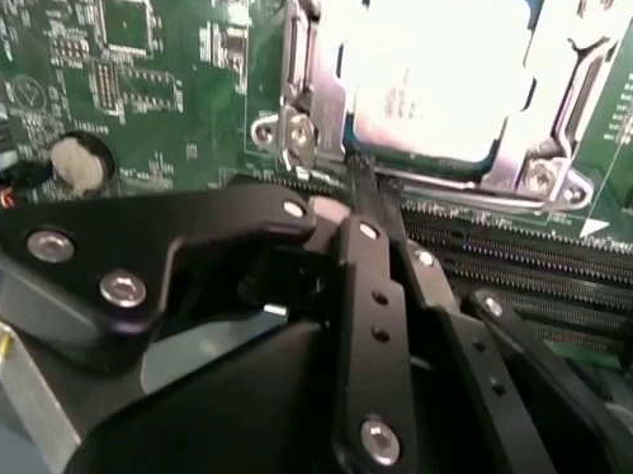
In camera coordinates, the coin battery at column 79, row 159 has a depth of 17 centimetres.
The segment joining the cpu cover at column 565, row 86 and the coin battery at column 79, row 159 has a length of 15 centimetres.
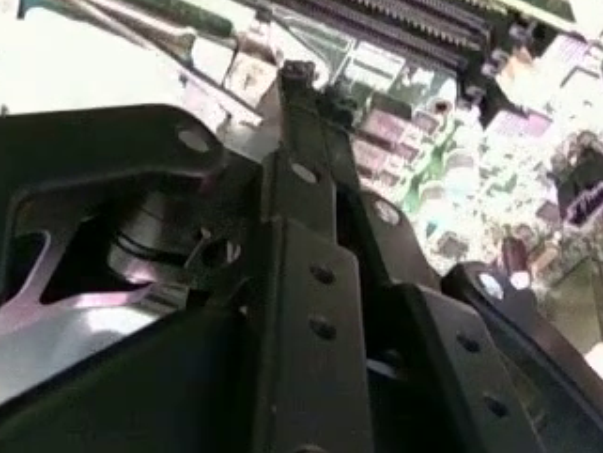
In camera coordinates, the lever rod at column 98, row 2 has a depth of 16 centimetres.
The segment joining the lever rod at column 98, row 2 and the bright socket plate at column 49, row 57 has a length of 2 centimetres.
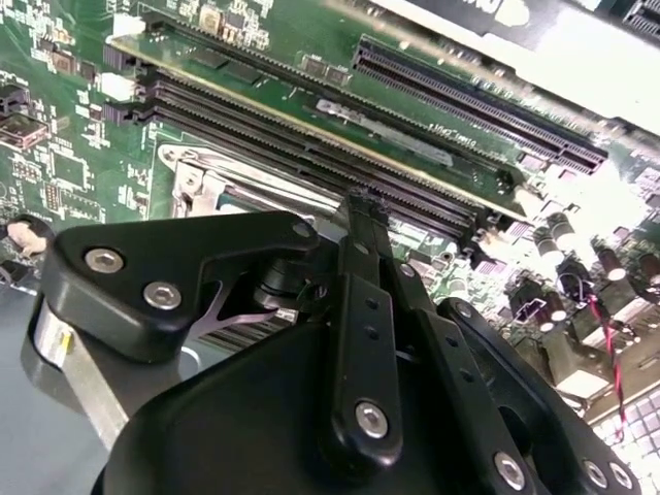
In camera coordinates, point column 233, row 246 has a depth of 9 centimetres.
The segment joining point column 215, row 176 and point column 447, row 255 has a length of 10 centimetres.
